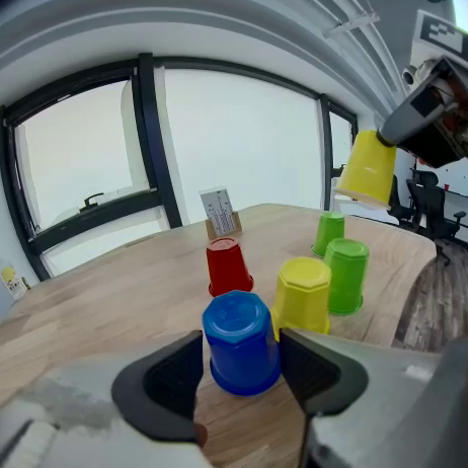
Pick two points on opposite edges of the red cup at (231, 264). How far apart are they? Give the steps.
Actual size ≈ 5.0 cm
Opposite edges: (208, 268), (244, 263)
Size in pixels = sqrt((244 - 208)^2 + (268 - 263)^2) = 36 px
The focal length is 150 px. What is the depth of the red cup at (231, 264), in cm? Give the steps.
Distance from the camera = focal length * actual size / size in pixels = 150 * 5.0 / 36 = 20.8 cm
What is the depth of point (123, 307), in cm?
22.4
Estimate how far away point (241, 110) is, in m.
0.866
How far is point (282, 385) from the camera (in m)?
0.108
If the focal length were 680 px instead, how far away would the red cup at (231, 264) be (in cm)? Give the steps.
Distance from the camera = focal length * actual size / size in pixels = 680 * 5.0 / 36 = 94.4 cm
